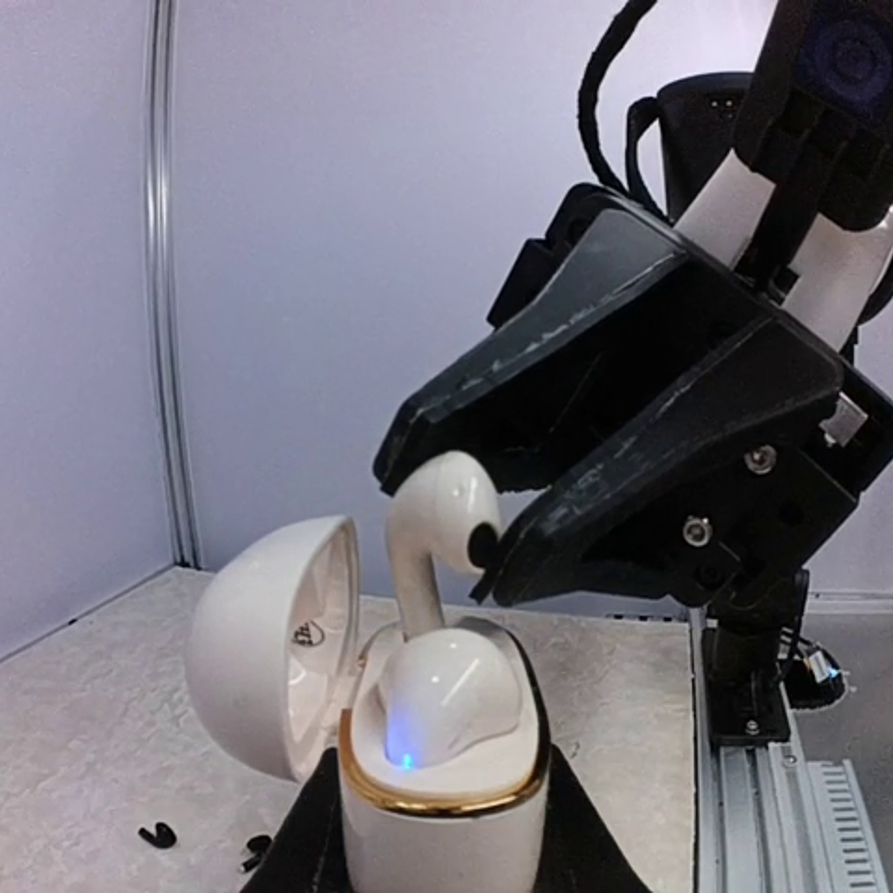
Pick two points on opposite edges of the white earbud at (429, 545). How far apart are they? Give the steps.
Physical span ≈ 1.5 cm
Opposite edges: (390, 552), (499, 533)
Span in pixels = √((499 − 390)² + (552 − 533)²) = 111 px
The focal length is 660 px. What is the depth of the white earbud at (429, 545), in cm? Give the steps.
Distance from the camera = focal length × physical span ÷ span in pixels = 660 × 1.5 ÷ 111 = 8.9 cm
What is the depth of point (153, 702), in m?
0.556
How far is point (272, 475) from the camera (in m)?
0.914
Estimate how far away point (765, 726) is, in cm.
46.0
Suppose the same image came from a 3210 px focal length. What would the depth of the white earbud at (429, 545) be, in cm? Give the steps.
Distance from the camera = focal length × physical span ÷ span in pixels = 3210 × 1.5 ÷ 111 = 43.4 cm
